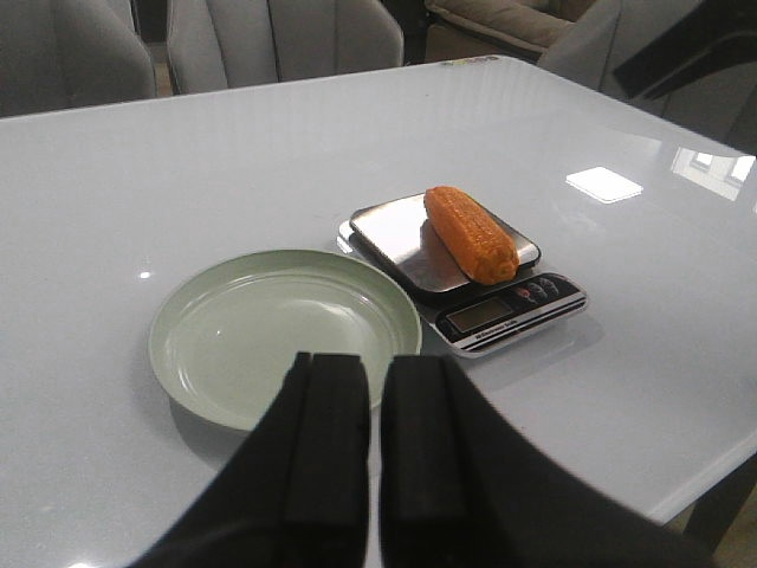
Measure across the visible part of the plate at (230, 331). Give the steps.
Real span ≈ 19.4 cm
Opposite edges: (150, 361), (414, 309)
Span in the image = sqrt((414 - 150)^2 + (361 - 309)^2) = 269 px
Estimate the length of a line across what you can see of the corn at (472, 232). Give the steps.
Real span ≈ 4.6 cm
Opposite edges: (447, 249), (493, 219)
Span in the image = sqrt((493 - 447)^2 + (249 - 219)^2) = 55 px
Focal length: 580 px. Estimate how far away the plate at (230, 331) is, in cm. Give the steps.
Depth = focal length * real span / span in the image = 580 * 19.4 / 269 = 41.8 cm
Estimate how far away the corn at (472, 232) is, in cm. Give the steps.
Depth = focal length * real span / span in the image = 580 * 4.6 / 55 = 48.5 cm
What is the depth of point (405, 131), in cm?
81.8
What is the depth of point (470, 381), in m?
0.102
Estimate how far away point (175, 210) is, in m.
0.610
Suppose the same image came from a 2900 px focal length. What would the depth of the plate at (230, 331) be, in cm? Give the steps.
Depth = focal length * real span / span in the image = 2900 * 19.4 / 269 = 209.1 cm
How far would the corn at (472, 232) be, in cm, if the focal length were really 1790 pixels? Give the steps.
Depth = focal length * real span / span in the image = 1790 * 4.6 / 55 = 149.7 cm
